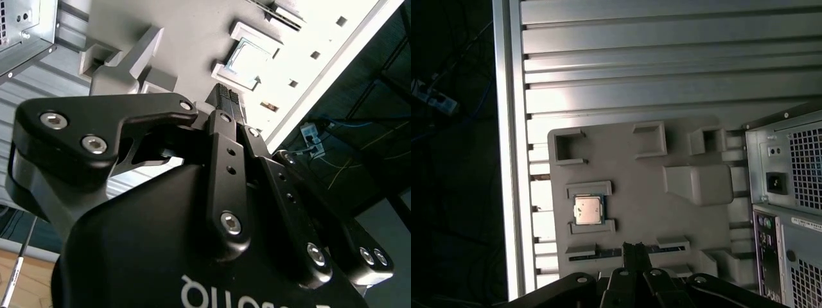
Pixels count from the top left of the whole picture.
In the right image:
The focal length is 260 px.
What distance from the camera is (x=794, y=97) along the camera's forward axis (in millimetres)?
329

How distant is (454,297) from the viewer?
1.136 meters

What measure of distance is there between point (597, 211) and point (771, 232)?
0.197 metres

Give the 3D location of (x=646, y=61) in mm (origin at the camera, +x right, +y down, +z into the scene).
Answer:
(41, -127, 333)

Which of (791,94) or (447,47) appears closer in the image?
(791,94)

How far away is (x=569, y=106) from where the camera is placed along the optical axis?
33.0 cm

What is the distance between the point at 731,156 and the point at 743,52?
0.458 feet

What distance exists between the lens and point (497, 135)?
115.0 cm

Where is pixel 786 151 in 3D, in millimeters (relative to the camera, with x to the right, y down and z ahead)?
(183, -8, 269)

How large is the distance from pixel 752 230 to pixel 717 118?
151 millimetres

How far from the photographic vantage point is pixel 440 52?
3.869 feet

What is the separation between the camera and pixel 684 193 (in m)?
0.210

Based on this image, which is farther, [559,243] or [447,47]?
[447,47]

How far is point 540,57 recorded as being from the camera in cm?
33.4

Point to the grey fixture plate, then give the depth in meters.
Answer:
(642, 167), 0.319 meters

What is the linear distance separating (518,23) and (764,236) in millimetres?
407

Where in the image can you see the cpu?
[588, 209]

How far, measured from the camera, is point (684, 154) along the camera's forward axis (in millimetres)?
320

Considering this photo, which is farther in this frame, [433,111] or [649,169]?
[433,111]
